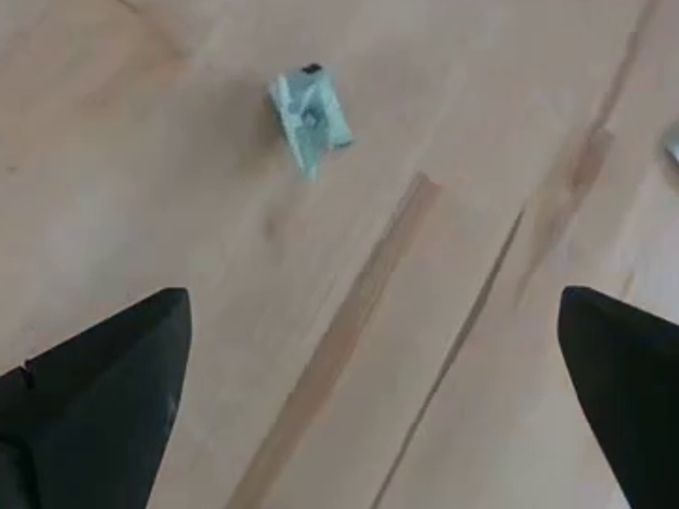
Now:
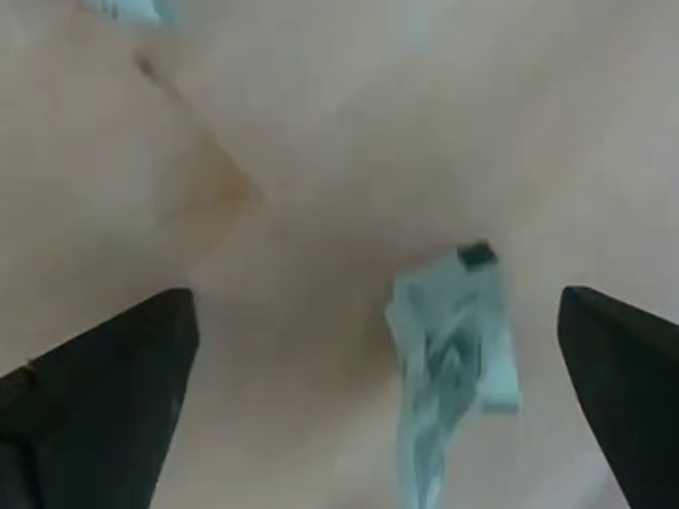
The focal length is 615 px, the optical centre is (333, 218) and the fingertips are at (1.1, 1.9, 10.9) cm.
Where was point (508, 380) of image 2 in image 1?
[343, 127]
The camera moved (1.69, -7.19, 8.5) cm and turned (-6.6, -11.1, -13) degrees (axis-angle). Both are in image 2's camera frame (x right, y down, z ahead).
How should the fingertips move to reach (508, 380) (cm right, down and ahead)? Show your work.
Same point in image 1: (343, 127)
Lens distortion: small
Without the rotation = (343, 127) rotated by (6.6, 11.1, 13) degrees = (495, 69)
Parallax in y = 69 − 380 = -311 px
Pixels from centre = 69 − 218 = -149 px
Depth = (focal length × move down − pixels from centre × move ahead) ÷ parallax = (615 × (-7.19) − (-149) × 8.5) ÷ (-311) = (-4421.85 − (-1266.5)) ÷ (-311) = -3155.35 ÷ (-311) = 10.1 cm
Right of the camera = (x − centre x) × depth ÷ focal length = (508 − 333) × 10.1 ÷ 615 = 2.9 cm
Down from the camera = (y − centre y) × depth ÷ focal length = (380 − 218) × 10.1 ÷ 615 = 2.7 cm
Offset = (right, down, depth) − fingertips = (2.9, 2.7, 10.1) − (1.1, 1.9, 10.9) = (1.8, 0.8, -0.8) cm
Between the fingers? yes
